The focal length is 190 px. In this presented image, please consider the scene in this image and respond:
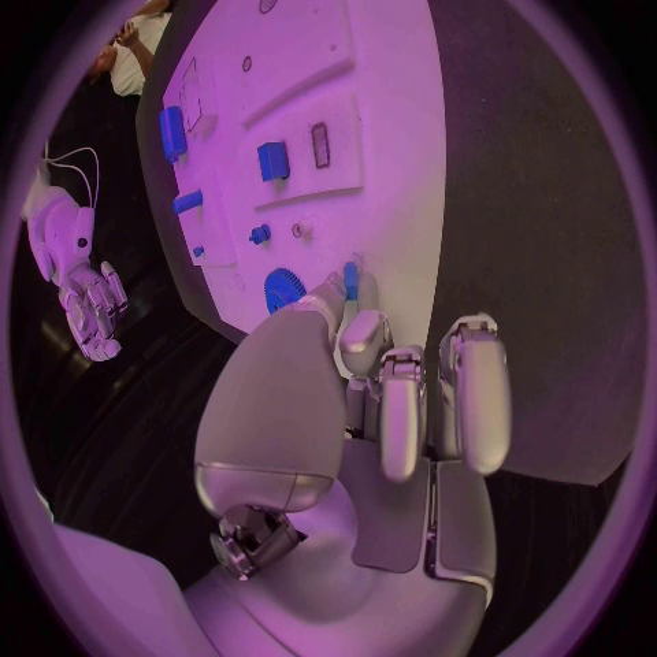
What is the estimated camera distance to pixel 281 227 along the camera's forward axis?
169 millimetres

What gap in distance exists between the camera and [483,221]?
88 millimetres

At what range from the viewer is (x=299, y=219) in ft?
0.509

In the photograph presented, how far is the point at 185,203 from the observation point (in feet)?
0.547

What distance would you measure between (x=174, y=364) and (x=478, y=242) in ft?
3.638

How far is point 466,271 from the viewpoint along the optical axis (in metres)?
0.110

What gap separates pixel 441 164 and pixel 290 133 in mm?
110

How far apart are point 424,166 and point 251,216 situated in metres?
0.171

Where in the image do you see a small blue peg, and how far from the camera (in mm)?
(351, 281), 139 mm

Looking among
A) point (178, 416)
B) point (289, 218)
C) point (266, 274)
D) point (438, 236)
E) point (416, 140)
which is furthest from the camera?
point (178, 416)

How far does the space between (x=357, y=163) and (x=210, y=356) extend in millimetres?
909

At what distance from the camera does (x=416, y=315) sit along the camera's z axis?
0.477 feet

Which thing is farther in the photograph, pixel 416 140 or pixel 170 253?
pixel 170 253

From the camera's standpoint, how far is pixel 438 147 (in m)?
0.080

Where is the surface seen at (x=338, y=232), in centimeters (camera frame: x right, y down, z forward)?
(0.5, -6.4, 14.3)

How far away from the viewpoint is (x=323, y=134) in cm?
10.2

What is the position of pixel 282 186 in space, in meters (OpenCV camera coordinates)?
(-0.042, -0.098, 0.138)

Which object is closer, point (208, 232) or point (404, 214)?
point (404, 214)
